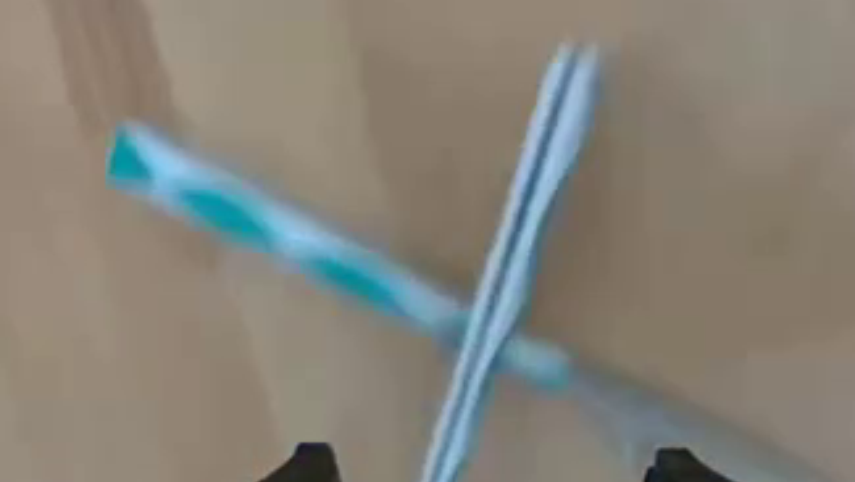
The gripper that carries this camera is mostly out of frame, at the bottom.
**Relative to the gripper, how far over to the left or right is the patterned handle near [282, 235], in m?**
Left by 0.042 meters.

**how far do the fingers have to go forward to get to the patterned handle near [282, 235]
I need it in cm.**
~10.0 centimeters.

